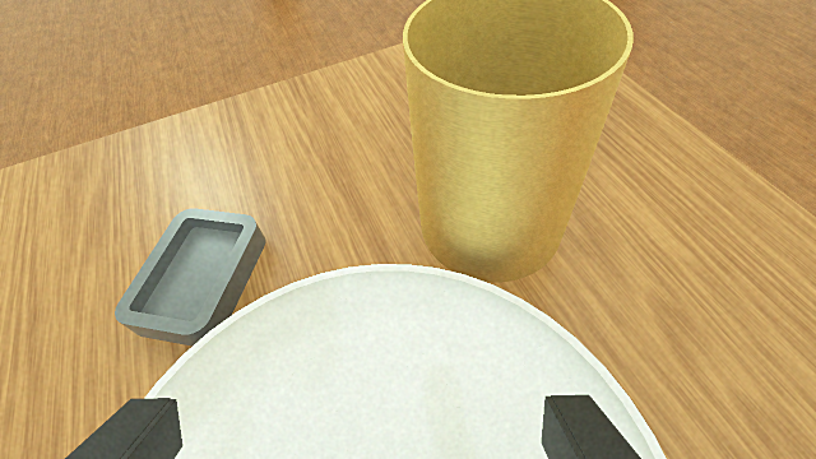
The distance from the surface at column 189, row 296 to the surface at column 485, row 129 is 8 inches.
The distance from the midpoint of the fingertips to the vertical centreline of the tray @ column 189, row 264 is 6 inches.
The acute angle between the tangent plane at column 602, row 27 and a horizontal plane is 90°.
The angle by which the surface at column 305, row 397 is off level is 0°.
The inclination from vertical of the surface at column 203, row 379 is 57°.
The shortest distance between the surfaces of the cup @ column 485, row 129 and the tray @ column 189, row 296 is 4 inches.
